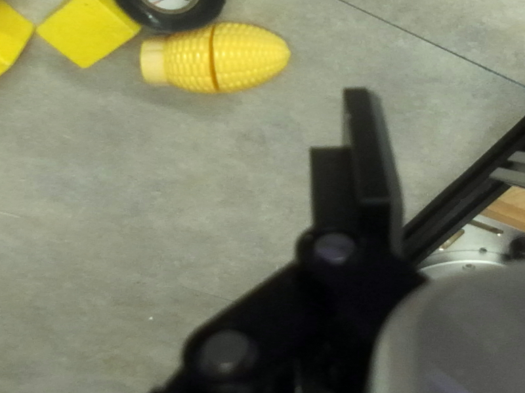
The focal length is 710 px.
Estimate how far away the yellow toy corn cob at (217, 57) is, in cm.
37.9
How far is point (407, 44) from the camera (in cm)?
39.8
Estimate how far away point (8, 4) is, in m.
0.380
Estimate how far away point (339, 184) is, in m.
0.127
